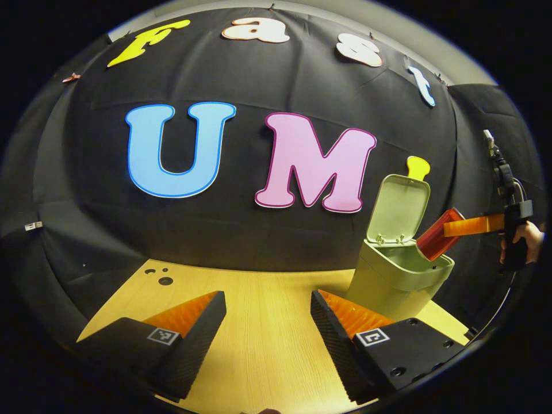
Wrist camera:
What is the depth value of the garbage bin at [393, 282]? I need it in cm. approx. 27.0 cm
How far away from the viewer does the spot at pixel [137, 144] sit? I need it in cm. approx. 38.3 cm
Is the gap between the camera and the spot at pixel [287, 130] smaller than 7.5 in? no
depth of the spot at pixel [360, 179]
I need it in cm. approx. 53.5 cm
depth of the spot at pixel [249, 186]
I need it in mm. approx. 495 mm
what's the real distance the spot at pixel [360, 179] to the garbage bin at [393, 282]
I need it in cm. approx. 37.2 cm
